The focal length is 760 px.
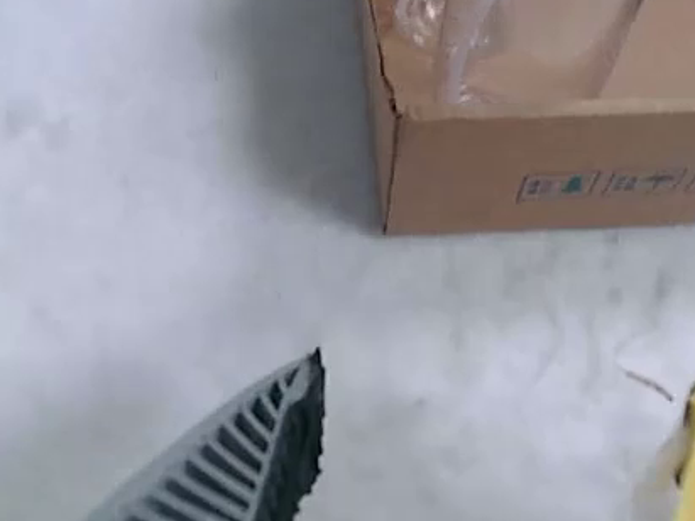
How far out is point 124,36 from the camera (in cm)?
22.4

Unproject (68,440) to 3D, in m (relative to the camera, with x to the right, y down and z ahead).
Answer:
(-0.061, 0.039, 0.174)

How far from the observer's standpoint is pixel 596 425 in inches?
7.05

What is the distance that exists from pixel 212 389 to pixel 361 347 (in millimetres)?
35

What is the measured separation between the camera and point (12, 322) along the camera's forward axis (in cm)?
18.6

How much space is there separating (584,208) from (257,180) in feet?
0.283

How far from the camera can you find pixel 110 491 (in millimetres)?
169

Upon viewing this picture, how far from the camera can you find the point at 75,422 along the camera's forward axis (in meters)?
0.176

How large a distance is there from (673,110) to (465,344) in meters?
0.073

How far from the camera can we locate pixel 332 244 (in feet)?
0.634

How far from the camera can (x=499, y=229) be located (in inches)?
7.92

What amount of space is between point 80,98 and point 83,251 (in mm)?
48

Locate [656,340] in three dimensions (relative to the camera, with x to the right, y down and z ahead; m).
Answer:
(0.077, 0.020, 0.188)

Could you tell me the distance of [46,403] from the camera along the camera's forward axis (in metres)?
0.177

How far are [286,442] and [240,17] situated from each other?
15.6 centimetres

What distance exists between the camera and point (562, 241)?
0.645 ft

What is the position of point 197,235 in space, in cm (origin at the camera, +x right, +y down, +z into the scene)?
(-3.8, -0.6, 19.5)

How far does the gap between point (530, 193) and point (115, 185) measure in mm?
107
